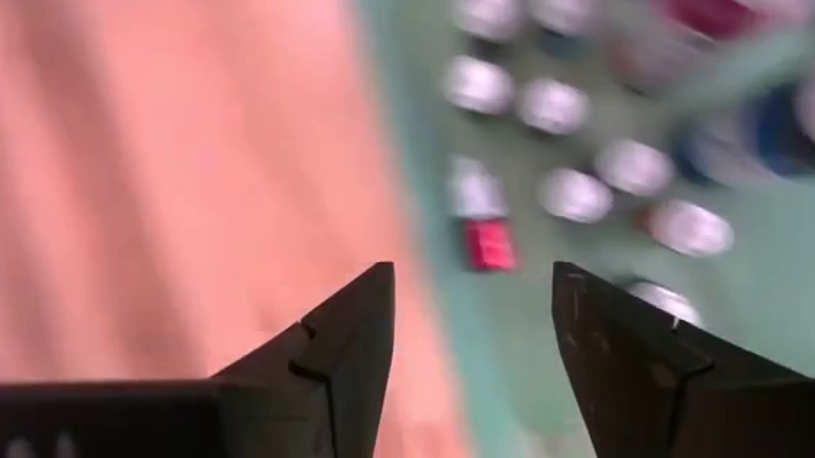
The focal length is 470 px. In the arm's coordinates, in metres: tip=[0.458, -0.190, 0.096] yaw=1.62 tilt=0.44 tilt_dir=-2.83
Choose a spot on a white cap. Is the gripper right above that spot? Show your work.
White cap: pixel (690, 229)
Spot straight below the gripper: (485, 259)
Error right in the picture ~ 0.078 m
Error up in the picture ~ 0.012 m
Picture right, in the arm's axes = (cos(yaw), sin(yaw)) = (cos(1.62), sin(1.62)) = (-0.049, 0.999)
Picture up, in the arm's axes = (-sin(yaw), cos(yaw)) = (-0.999, -0.049)
Move = error right * picture right + error up * picture up = 0.078 * (-0.049, 0.999) + 0.012 * (-0.999, -0.049) = (-0.016, 0.077) m
Target = tip + move = (0.458, -0.190) + (-0.016, 0.077) = (0.442, -0.113) m
Length of the move = sqrt((-0.016)**2 + 0.077**2) = 0.079 m
Lined up (within 0.02 m)? 0.079 >= 0.02, so no
